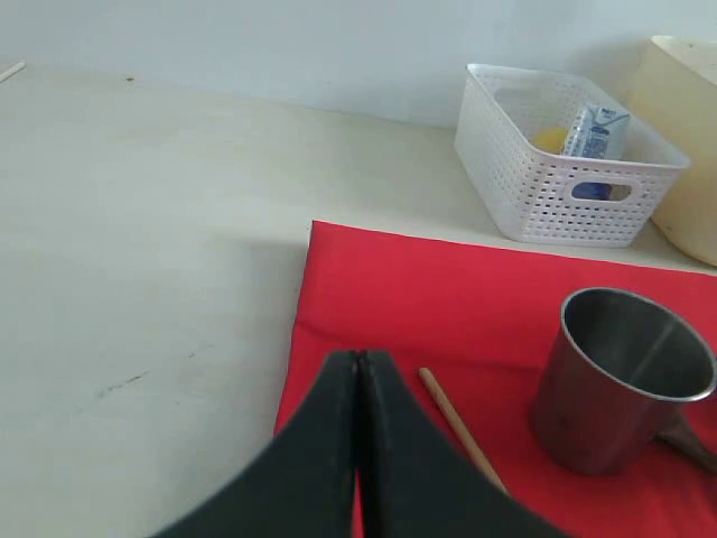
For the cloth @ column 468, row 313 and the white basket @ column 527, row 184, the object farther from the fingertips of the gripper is the white basket.
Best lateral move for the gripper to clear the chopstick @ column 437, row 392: left.
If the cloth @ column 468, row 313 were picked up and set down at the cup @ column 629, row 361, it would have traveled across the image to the right.
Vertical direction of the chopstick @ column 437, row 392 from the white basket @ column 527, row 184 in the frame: down
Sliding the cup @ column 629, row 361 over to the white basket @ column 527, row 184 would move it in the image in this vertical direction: up.
